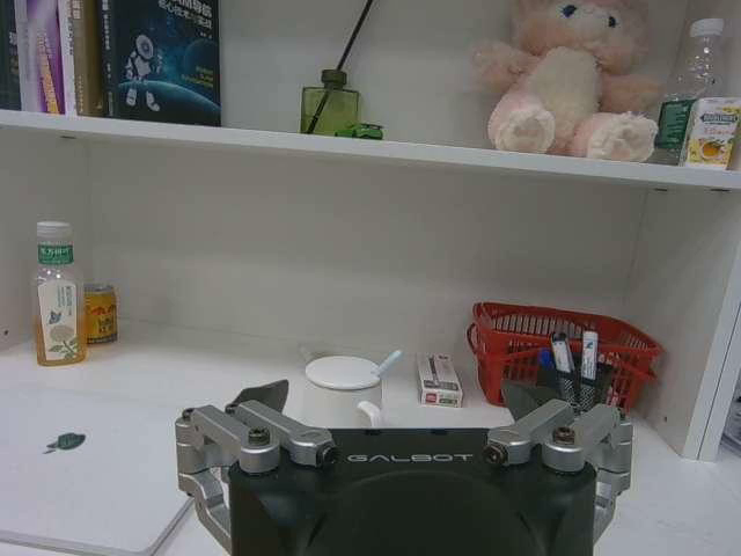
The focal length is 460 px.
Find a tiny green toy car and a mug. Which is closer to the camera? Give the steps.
Tiny green toy car: pixel (360, 130), depth ≈ 56.1 cm
Mug: pixel (342, 388), depth ≈ 45.9 cm
Compare the depths: 45.9 < 56.1
Answer: mug
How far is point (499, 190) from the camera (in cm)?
74.8
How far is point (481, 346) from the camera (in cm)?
67.0
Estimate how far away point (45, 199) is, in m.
0.735
